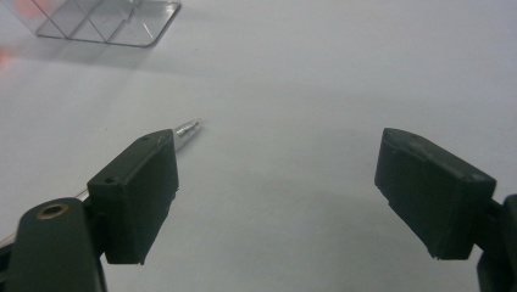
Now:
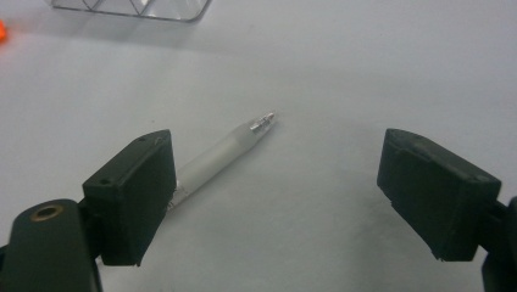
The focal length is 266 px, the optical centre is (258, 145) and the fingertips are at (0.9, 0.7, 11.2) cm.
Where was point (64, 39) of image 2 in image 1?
[43, 62]
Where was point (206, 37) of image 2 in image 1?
[158, 59]
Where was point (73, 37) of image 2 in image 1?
[51, 60]
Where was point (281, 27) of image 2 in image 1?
[219, 50]
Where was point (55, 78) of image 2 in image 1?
[32, 94]
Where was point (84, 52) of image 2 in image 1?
[58, 73]
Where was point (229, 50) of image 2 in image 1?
[175, 70]
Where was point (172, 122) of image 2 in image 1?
[121, 129]
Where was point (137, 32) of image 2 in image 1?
[103, 56]
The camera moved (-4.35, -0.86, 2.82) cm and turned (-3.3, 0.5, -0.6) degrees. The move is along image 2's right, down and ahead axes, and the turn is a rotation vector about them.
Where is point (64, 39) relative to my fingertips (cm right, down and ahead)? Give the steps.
Match in image 1: (43, 62)
Lens distortion: small
Without the rotation = (43, 62) rotated by (3.3, -0.5, 0.6) degrees = (36, 42)
Shift in x = 36 - 64 = -28 px
Pixels from centre = 36 - 258 = -222 px
Depth = (focal length * move right - pixels from centre * move ahead) / shift = (266 * (-4.35) - (-222) * 2.82) / (-28) = (-1157.1 - (-626.04)) / (-28) = -531.06 / (-28) = 19.0 cm
Right of the camera: about -14.0 cm
Down from the camera: about -7.7 cm
Offset = (right, down, depth) - fingertips = (-14.0, -7.7, 19.0) - (0.9, 0.7, 11.2) = (-14.9, -8.4, 7.8) cm
Would the fingertips close on that exact spot? no
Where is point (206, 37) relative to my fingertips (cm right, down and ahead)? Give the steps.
Match in image 1: (158, 59)
Lens distortion: small
Without the rotation = (158, 59) rotated by (3.3, -0.5, 0.6) degrees = (154, 40)
Shift in x = 154 - 206 = -52 px
Pixels from centre = 154 - 258 = -104 px
Depth = (focal length * move right - pixels from centre * move ahead) / shift = (266 * (-4.35) - (-104) * 2.82) / (-52) = (-1157.1 - (-293.28)) / (-52) = -863.82 / (-52) = 16.6 cm
Right of the camera = (x - centre x) * depth / focal length = (206 - 258) * 16.6 / 266 = -3.2 cm
Down from the camera = (y - centre y) * depth / focal length = (37 - 145) * 16.6 / 266 = -6.7 cm
Offset = (right, down, depth) - fingertips = (-3.2, -6.7, 16.6) - (0.9, 0.7, 11.2) = (-4.1, -7.4, 5.4) cm
Would the fingertips close on that exact spot? no
